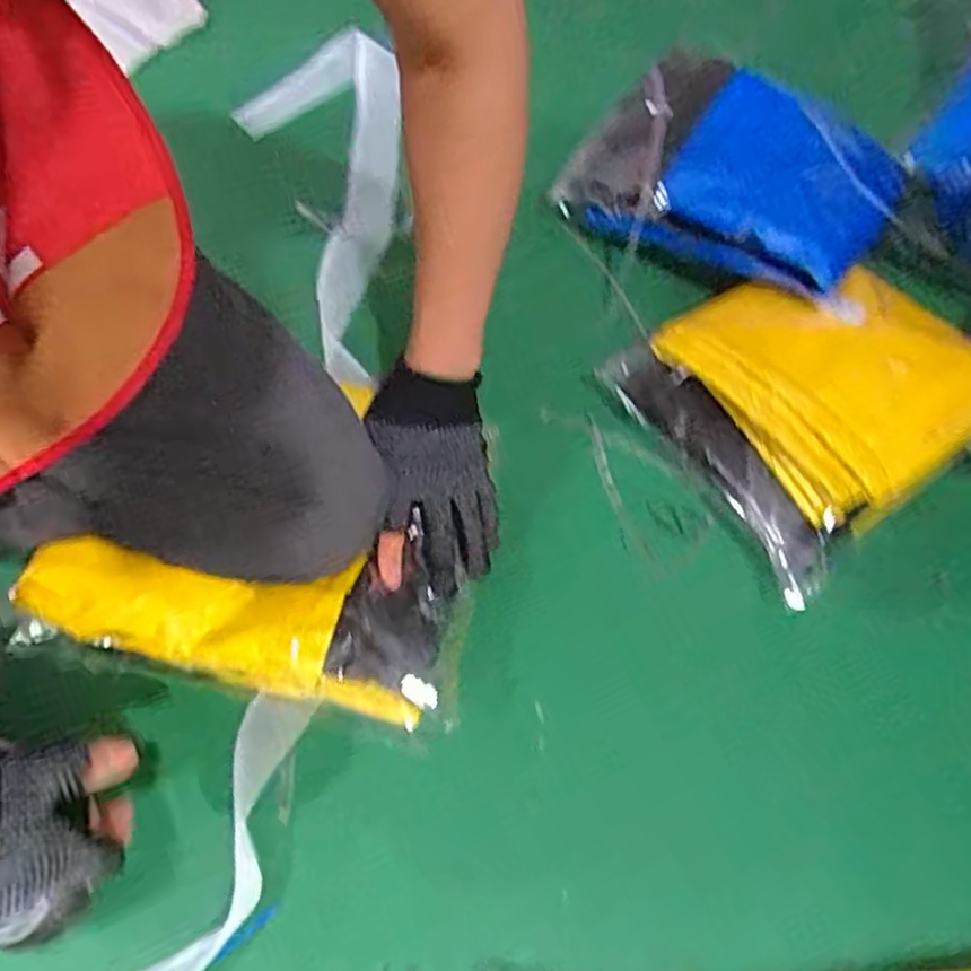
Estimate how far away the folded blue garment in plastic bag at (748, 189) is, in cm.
75.9
